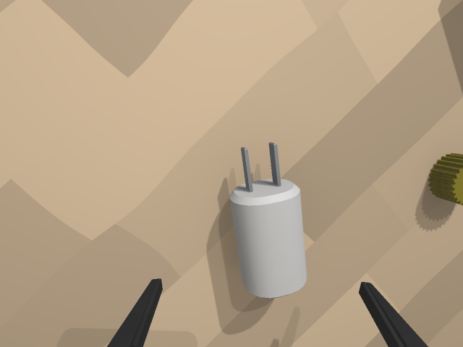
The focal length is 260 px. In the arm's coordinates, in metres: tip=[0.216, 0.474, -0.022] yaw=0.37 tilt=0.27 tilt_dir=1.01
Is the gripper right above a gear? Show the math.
Gear: pixel (448, 178)
Where the gripper would land: (255, 275)
Gap right in the picture ≈ 0.110 m
Gap up in the picture ≈ 0.034 m
Picture right, in the arm's axes = (cos(yaw), sin(yaw)) = (cos(0.37), sin(0.37)) = (0.932, 0.362)
Picture up, in the arm's axes = (-sin(yaw), cos(yaw)) = (-0.362, 0.932)
Move = gap right * picture right + gap up * picture up = 0.110 * (0.932, 0.362) + 0.034 * (-0.362, 0.932) = (0.090, 0.072) m
Goal = tip + move = (0.216, 0.474) + (0.090, 0.072) = (0.306, 0.546) m
Length of the move = sqrt(0.090^2 + 0.072^2) = 0.115 m
Lined up (within 0.02 m)? 0.115 >= 0.02, so no
